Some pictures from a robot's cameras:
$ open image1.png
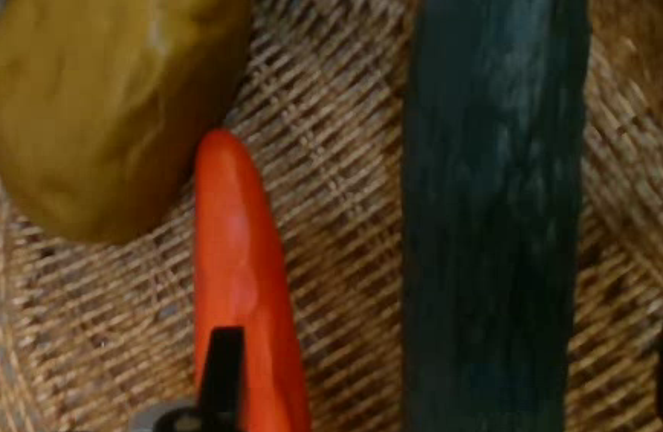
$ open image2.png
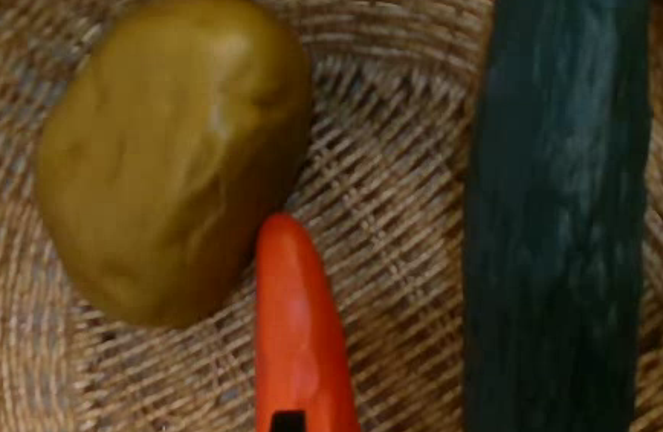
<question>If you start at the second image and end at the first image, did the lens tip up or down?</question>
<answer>down</answer>
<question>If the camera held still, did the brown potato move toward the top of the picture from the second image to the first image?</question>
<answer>yes</answer>
